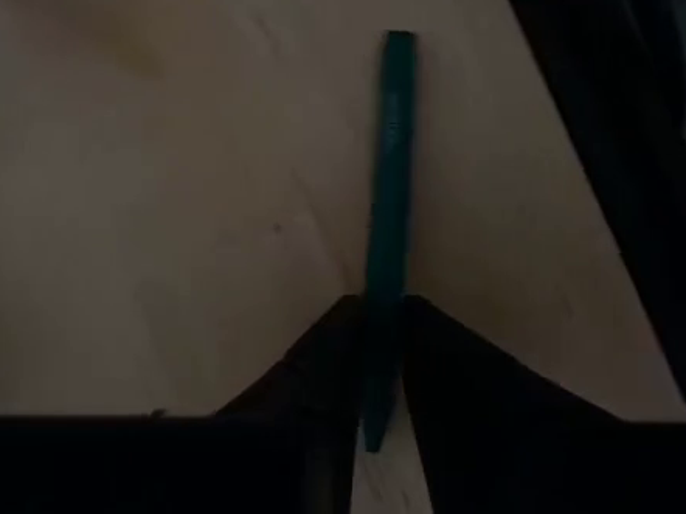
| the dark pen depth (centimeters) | 9.9 |
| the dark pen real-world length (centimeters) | 8.4 |
